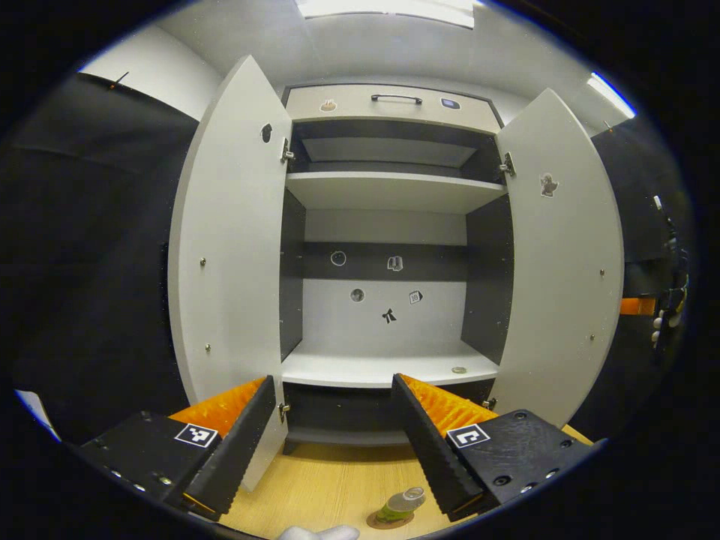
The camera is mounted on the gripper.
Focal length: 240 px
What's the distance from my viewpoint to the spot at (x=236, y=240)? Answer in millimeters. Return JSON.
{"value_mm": 259}
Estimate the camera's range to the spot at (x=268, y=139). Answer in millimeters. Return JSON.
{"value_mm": 316}
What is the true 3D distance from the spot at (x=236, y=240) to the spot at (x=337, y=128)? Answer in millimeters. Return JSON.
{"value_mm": 406}
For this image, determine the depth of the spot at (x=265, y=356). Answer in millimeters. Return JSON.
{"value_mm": 346}
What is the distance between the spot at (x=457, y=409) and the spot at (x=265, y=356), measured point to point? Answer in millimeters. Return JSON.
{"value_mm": 333}
